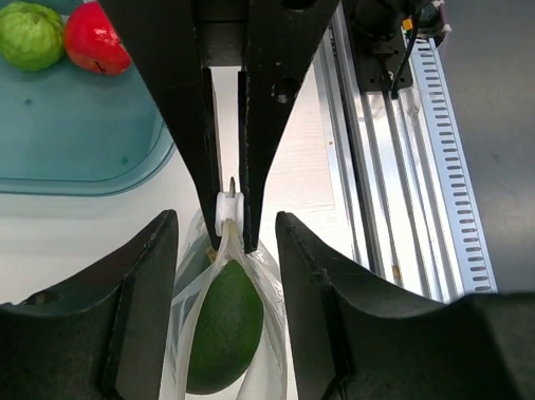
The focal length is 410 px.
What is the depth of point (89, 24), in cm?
43.0
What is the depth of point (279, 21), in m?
0.098
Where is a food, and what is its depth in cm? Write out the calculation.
Pixel: (28, 29)
Opposite edges: (29, 3), (29, 70)
Apparent size = 70 - 3 = 67 px
Actual size ≈ 7.0 cm
Depth = focal length · actual size / apparent size = 410 · 7.0 / 67 = 42.8 cm
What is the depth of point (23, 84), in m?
0.482
